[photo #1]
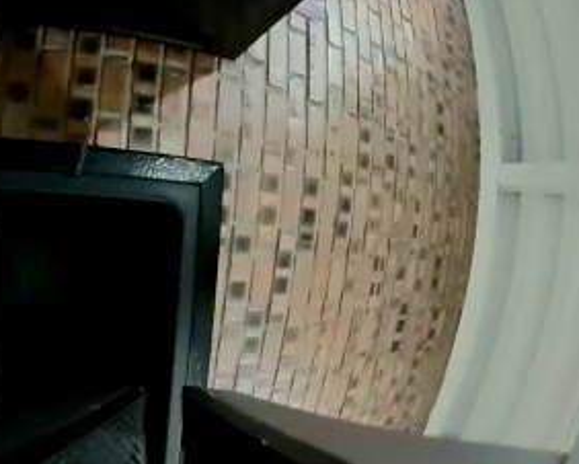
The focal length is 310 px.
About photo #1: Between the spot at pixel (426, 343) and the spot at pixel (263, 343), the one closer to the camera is the spot at pixel (263, 343).
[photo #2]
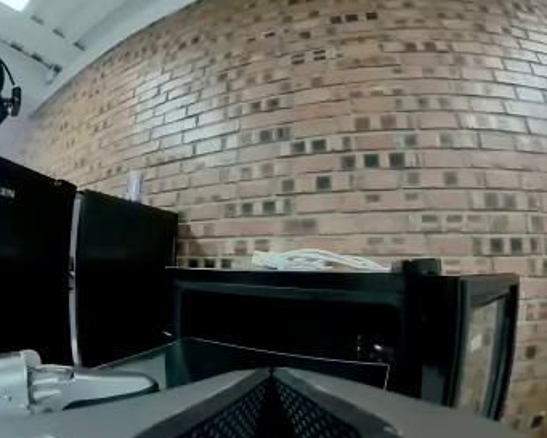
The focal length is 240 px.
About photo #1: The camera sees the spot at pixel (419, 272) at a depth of 114 cm.
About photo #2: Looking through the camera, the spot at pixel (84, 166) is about 118 cm away.
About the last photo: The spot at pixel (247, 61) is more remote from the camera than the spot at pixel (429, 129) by 26 cm.
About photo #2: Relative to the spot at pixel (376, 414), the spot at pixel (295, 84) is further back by 74 cm.
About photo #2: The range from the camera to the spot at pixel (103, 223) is 55 cm.
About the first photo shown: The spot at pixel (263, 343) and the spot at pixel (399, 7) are 121 cm apart.
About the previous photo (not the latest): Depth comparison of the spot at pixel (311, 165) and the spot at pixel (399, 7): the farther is the spot at pixel (399, 7).
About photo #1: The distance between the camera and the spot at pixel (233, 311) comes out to 69 cm.
